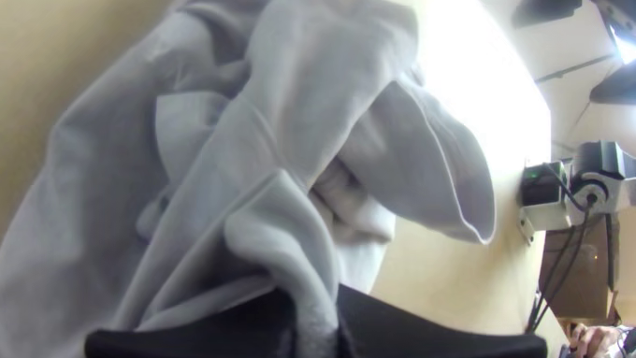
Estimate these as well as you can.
As the crow flies, the t-shirt at [263, 143] to pixel [74, 199] is 87mm.
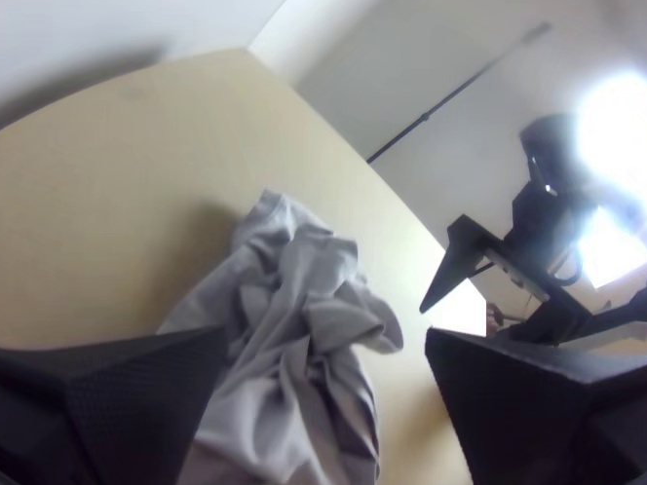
As the crow flies, pixel [133, 268] to the table at [77, 214] is 74mm.
